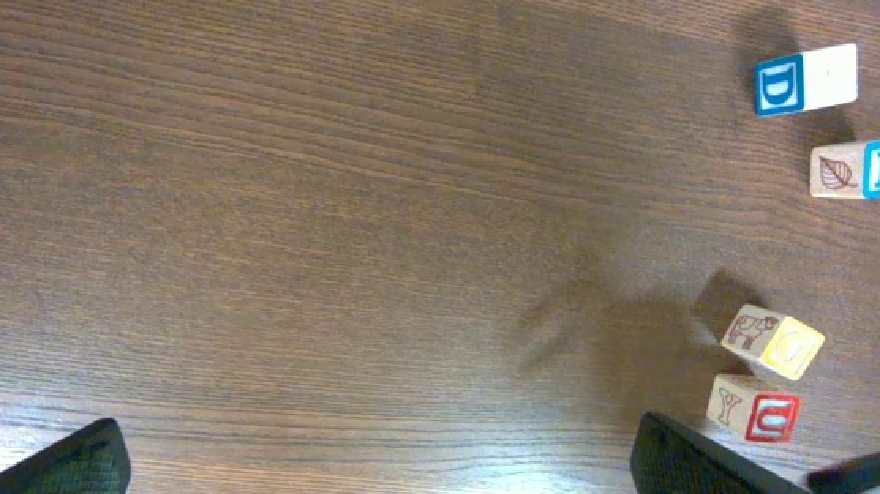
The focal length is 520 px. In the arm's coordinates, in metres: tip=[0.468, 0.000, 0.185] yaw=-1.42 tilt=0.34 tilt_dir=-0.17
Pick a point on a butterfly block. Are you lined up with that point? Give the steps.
Butterfly block: pixel (770, 340)
Going straight down, the gripper lands at: (343, 278)
Offset right in the picture ≈ 0.241 m
Offset up in the picture ≈ -0.034 m
Picture right, in the arm's axes = (cos(yaw), sin(yaw)) = (cos(-1.42), sin(-1.42)) = (0.150, -0.989)
Picture up, in the arm's axes = (-sin(yaw), cos(yaw)) = (0.989, 0.150)
Move = offset right * picture right + offset up * picture up = 0.241 * (0.150, -0.989) + (-0.034) * (0.989, 0.150) = (0.003, -0.243) m
Goal = tip + move = (0.468, 0.000) + (0.003, -0.243) = (0.471, -0.243) m
Distance to move = sqrt(0.003^2 + (-0.243)^2) = 0.243 m
Lined up (within 0.02 m)? 0.243 >= 0.02, so no
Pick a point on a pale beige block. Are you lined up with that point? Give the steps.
Pale beige block: pixel (836, 160)
Going straight down, the gripper lands at: (343, 278)
Offset right in the picture ≈ 0.280 m
Offset up in the picture ≈ 0.069 m
Picture right, in the arm's axes = (cos(yaw), sin(yaw)) = (cos(-1.42), sin(-1.42)) = (0.150, -0.989)
Picture up, in the arm's axes = (-sin(yaw), cos(yaw)) = (0.989, 0.150)
Move = offset right * picture right + offset up * picture up = 0.280 * (0.150, -0.989) + 0.069 * (0.989, 0.150) = (0.110, -0.267) m
Goal = tip + move = (0.468, 0.000) + (0.110, -0.267) = (0.578, -0.267) m
Distance to move = sqrt(0.110^2 + (-0.267)^2) = 0.289 m
Lined up (within 0.02 m)? 0.289 >= 0.02, so no
